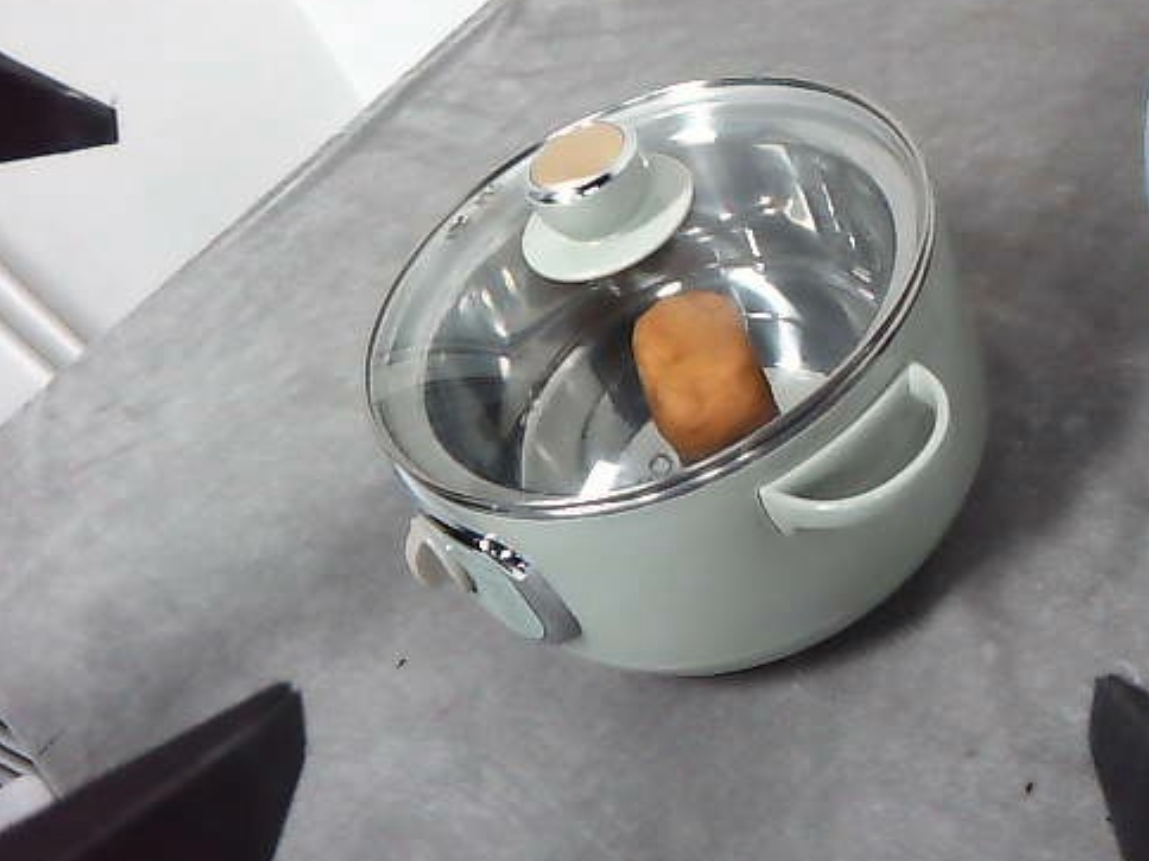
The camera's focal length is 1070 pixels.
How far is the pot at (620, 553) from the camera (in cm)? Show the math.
Physical size ≈ 22.4 cm
Opposite edges: (394, 464), (964, 306)
Size in pixels = √((964 − 394)² + (464 − 306)²) = 591 px
Depth = focal length × physical size ÷ size in pixels = 1070 × 22.4 ÷ 591 = 40.6 cm
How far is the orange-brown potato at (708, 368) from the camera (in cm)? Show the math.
Physical size ≈ 4.8 cm
Opposite edges: (646, 393), (753, 352)
Size in pixels = √((753 − 646)² + (393 − 352)²) = 115 px
Depth = focal length × physical size ÷ size in pixels = 1070 × 4.8 ÷ 115 = 44.7 cm
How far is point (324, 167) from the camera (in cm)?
88.8
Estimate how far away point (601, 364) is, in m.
0.52
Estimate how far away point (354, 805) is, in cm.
48.1
